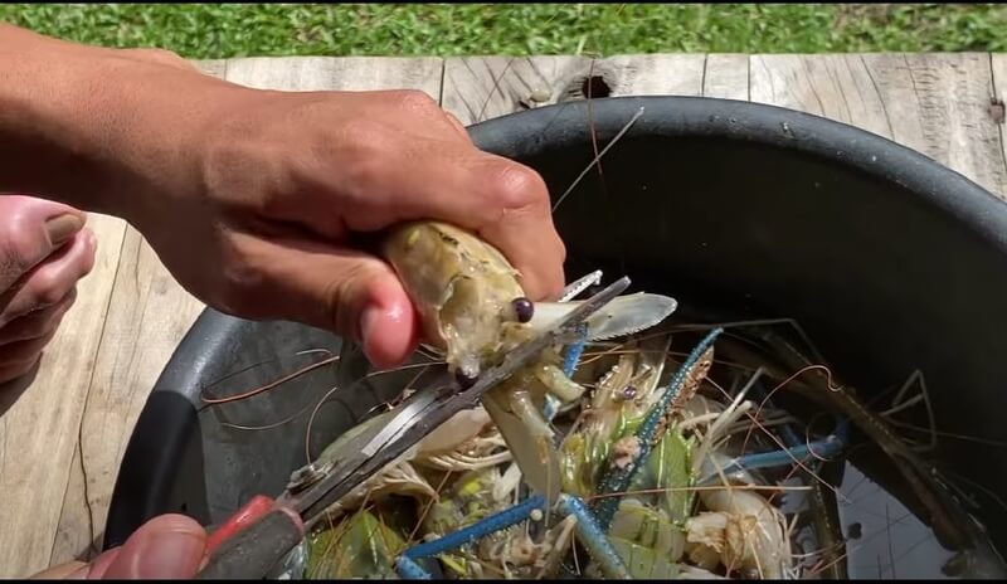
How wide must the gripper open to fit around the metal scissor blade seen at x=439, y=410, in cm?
1.3 centimeters.

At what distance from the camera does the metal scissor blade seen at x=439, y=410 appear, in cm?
65.5 centimeters.

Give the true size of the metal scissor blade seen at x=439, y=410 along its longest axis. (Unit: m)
0.152 meters.

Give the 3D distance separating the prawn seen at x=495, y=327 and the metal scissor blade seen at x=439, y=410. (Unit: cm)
4.8 centimeters.

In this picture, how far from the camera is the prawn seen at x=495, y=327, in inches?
24.6 inches.

